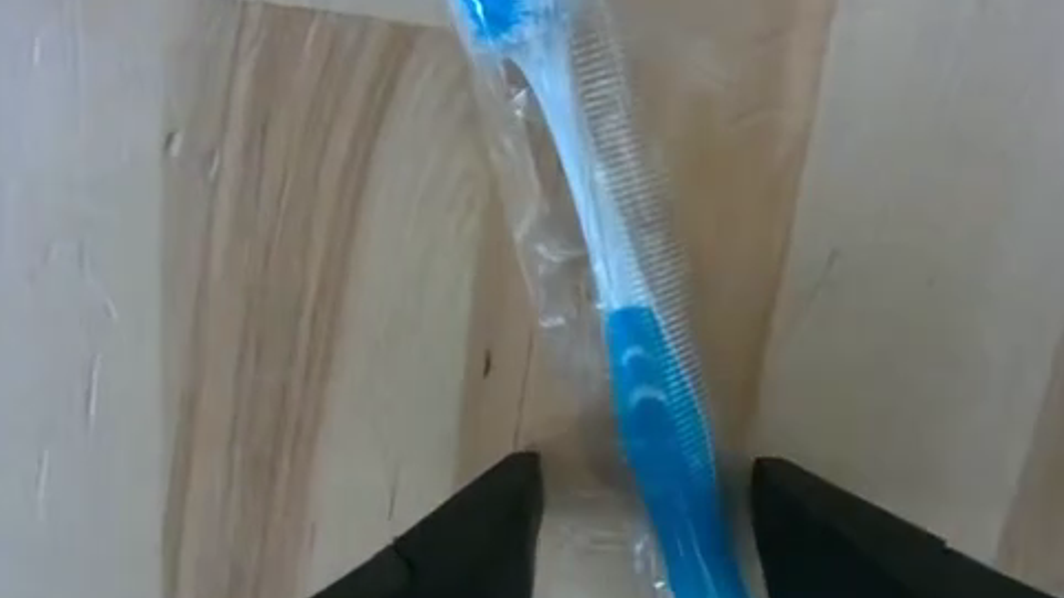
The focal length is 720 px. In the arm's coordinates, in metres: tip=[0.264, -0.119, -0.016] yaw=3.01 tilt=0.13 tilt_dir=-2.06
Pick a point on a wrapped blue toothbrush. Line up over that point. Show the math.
Wrapped blue toothbrush: at (628, 354)
Where the gripper would land: (646, 485)
Offset right in the picture ~ -0.004 m
Offset up in the picture ~ 0.022 m
Picture right, in the arm's axes = (cos(yaw), sin(yaw)) = (cos(3.01), sin(3.01)) = (-0.991, 0.131)
Picture up, in the arm's axes = (-sin(yaw), cos(yaw)) = (-0.131, -0.991)
Move = offset right * picture right + offset up * picture up = -0.004 * (-0.991, 0.131) + 0.022 * (-0.131, -0.991) = (0.001, -0.022) m
New position = tip + move = (0.264, -0.119) + (0.001, -0.022) = (0.265, -0.141) m
Distance to move = sqrt(0.001**2 + (-0.022)**2) = 0.022 m
Lined up before moving (within 0.02 m)? 0.022 >= 0.02, so no
